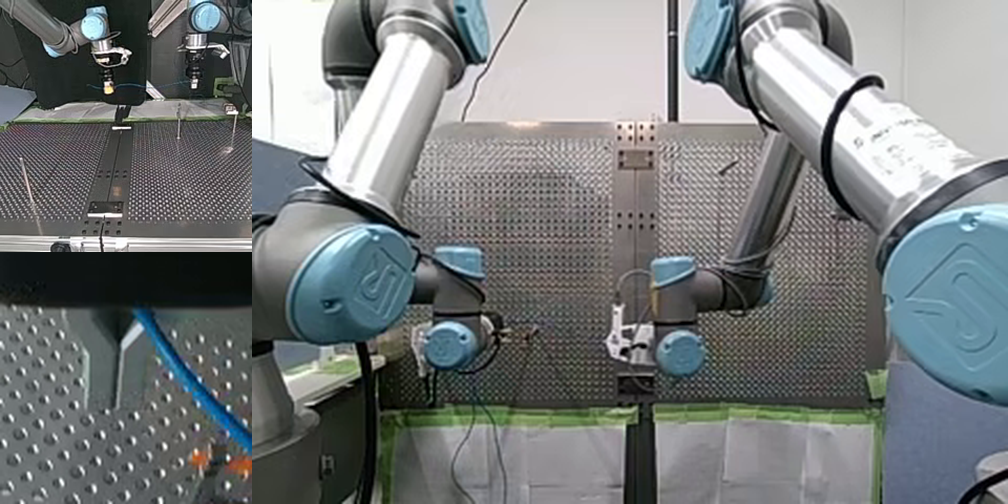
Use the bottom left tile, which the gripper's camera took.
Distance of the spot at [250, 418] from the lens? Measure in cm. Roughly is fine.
It's roughly 47 centimeters from the lens.

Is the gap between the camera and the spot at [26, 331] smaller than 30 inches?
yes

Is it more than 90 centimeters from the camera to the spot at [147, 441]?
no

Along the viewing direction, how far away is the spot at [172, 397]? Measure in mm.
I'd estimate 472 millimeters.

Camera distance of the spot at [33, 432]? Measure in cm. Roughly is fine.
Roughly 44 centimeters from the viewpoint.

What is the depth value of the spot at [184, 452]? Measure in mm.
Estimated at 446 millimeters.

